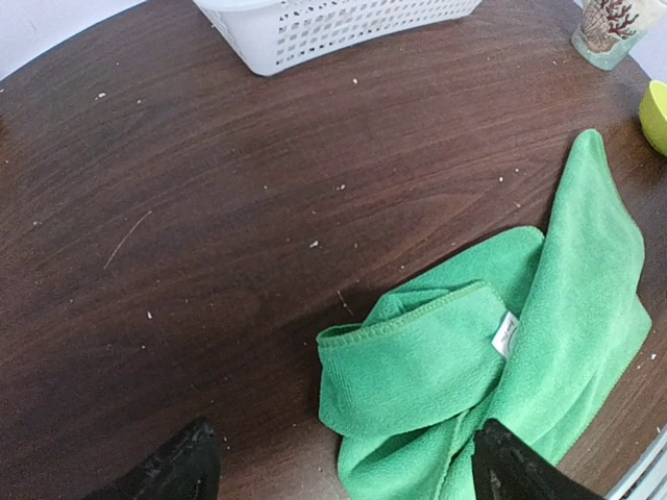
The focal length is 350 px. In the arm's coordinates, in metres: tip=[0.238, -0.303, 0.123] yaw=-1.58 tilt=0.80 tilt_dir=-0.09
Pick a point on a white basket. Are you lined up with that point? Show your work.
White basket: pixel (274, 35)
Spot straight below the gripper: (330, 417)
Offset right in the picture ≈ -0.050 m
Offset up in the picture ≈ 0.250 m
Picture right, in the arm's axes = (cos(yaw), sin(yaw)) = (cos(-1.58), sin(-1.58)) = (-0.009, -1.000)
Picture up, in the arm's axes = (-sin(yaw), cos(yaw)) = (1.000, -0.009)
Move = offset right * picture right + offset up * picture up = -0.050 * (-0.009, -1.000) + 0.250 * (1.000, -0.009) = (0.250, 0.048) m
Goal = tip + move = (0.238, -0.303) + (0.250, 0.048) = (0.488, -0.255) m
Distance to move = sqrt(0.250^2 + 0.048^2) = 0.255 m
Lined up (within 0.02 m)? 0.255 >= 0.02, so no
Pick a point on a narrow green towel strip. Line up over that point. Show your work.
Narrow green towel strip: pixel (415, 377)
Spot straight below the gripper: (330, 417)
Offset right in the picture ≈ 0.045 m
Offset up in the picture ≈ 0.022 m
Picture right, in the arm's axes = (cos(yaw), sin(yaw)) = (cos(-1.58), sin(-1.58)) = (-0.009, -1.000)
Picture up, in the arm's axes = (-sin(yaw), cos(yaw)) = (1.000, -0.009)
Move = offset right * picture right + offset up * picture up = 0.045 * (-0.009, -1.000) + 0.022 * (1.000, -0.009) = (0.022, -0.045) m
Goal = tip + move = (0.238, -0.303) + (0.022, -0.045) = (0.260, -0.348) m
Distance to move = sqrt(0.022^2 + (-0.045)^2) = 0.050 m
Lined up already (within 0.02 m)? 0.050 >= 0.02, so no
